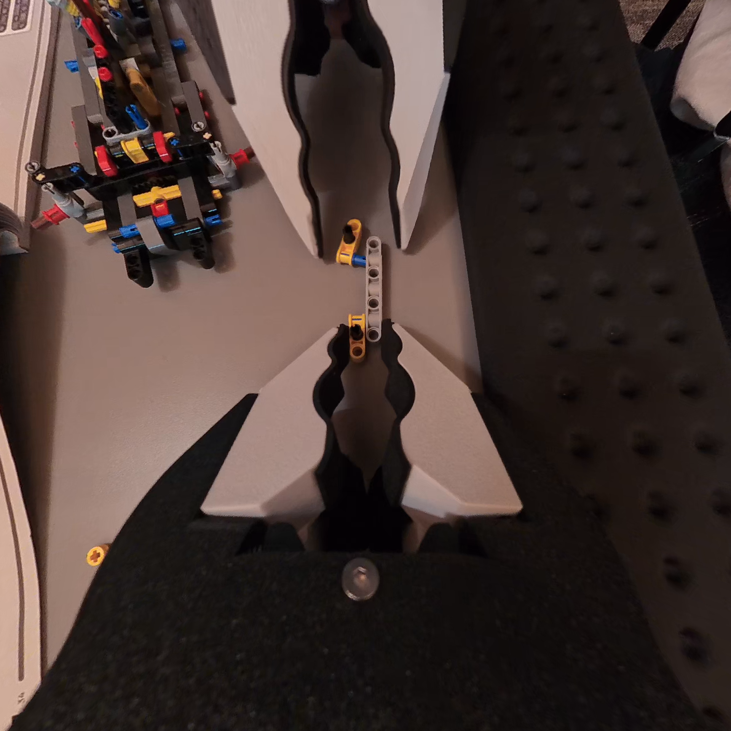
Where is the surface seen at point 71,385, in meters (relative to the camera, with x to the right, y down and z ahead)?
(-0.147, 0.010, 0.153)

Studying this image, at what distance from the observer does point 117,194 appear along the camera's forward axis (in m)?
0.161

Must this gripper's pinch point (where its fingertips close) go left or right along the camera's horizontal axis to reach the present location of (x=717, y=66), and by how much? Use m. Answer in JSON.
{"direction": "right", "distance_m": 0.216}

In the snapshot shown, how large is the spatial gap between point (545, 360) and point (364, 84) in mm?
194

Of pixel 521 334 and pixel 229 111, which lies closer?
pixel 521 334

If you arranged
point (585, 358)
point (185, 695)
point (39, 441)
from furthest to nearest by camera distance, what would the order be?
point (39, 441) → point (585, 358) → point (185, 695)

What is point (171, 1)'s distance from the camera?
209 mm

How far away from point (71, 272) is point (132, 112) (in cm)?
8.9

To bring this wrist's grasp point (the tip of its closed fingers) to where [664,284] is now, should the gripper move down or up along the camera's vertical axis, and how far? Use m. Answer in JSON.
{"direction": "up", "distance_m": 0.020}

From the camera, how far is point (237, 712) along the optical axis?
38 mm

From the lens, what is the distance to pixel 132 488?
141 millimetres

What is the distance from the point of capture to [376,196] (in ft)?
0.556

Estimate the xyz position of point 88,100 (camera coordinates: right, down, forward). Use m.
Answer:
(-0.161, -0.154, 0.178)

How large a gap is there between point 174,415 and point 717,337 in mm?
238

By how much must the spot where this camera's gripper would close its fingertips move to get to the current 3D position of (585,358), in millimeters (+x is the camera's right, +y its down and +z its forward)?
(89, 11, -28)

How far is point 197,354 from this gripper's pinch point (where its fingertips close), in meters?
0.085

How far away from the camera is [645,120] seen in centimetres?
14.8

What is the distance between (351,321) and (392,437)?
0.253ft

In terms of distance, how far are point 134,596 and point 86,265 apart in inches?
7.40

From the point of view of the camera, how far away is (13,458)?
14.7 cm

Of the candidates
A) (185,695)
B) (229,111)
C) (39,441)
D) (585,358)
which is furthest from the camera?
(229,111)

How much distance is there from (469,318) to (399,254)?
0.050m

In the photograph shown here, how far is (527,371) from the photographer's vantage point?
0.412 feet

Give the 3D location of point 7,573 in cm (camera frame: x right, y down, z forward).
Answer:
(-15.6, 9.0, 13.3)

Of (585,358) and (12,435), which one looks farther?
(12,435)

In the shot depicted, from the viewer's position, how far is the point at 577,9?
0.164 metres

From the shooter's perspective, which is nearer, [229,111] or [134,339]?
[134,339]
